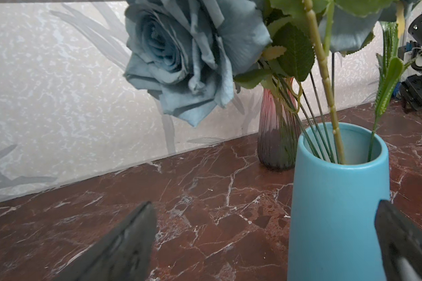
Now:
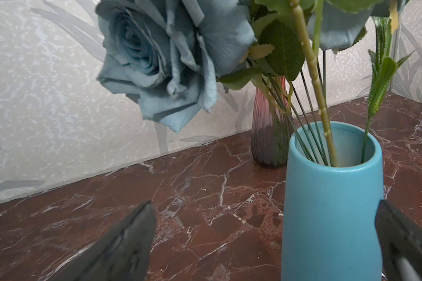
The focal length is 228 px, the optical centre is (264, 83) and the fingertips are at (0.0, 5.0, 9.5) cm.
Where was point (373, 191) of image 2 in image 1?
[378, 191]
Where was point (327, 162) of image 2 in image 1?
[334, 160]
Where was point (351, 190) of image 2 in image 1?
[356, 187]
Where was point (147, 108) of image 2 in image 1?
[168, 103]
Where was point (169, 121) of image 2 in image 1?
[188, 115]
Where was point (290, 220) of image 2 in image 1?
[297, 220]
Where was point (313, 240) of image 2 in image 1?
[320, 236]
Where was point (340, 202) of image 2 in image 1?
[346, 199]
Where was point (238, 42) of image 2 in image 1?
[255, 43]
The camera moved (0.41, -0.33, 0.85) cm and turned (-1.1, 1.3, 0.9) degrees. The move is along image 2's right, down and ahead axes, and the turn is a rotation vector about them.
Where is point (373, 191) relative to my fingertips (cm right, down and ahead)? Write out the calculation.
In image 1: (378, 191)
Lens distortion: small
Corrected for the turn = (378, 191) rotated by (1.1, -1.3, -0.9) degrees = (372, 183)
Shift in y = 183 - 191 = -8 px, too small to triangulate
Depth by eye ≈ 15.7 cm
Right of the camera ≈ 7.5 cm
Down from the camera ≈ 6.9 cm
From the fingertips = (right, down, depth) - fingertips = (7.5, 6.9, 15.7) - (0.0, 5.0, 9.5) = (7.5, 1.9, 6.2) cm
Would the fingertips close on that exact spot? no
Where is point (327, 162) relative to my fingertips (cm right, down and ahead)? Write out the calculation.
In image 1: (334, 160)
Lens distortion: small
Corrected for the turn = (334, 160) rotated by (1.1, -1.3, -0.9) degrees = (329, 154)
Shift in y = 154 - 162 = -8 px, too small to triangulate
Depth by eye ≈ 19.7 cm
Right of the camera ≈ 5.4 cm
Down from the camera ≈ 6.3 cm
From the fingertips = (right, down, depth) - fingertips = (5.4, 6.3, 19.7) - (0.0, 5.0, 9.5) = (5.4, 1.3, 10.2) cm
Would the fingertips close on that exact spot? no
